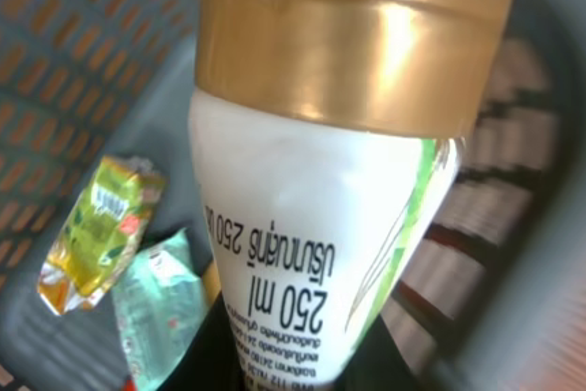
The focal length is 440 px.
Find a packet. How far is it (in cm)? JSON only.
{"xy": [96, 243], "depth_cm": 36.3}
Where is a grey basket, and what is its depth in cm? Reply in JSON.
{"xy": [21, 2], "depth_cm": 24.2}
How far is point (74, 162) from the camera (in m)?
0.377
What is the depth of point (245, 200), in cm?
6.2
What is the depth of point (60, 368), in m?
0.397
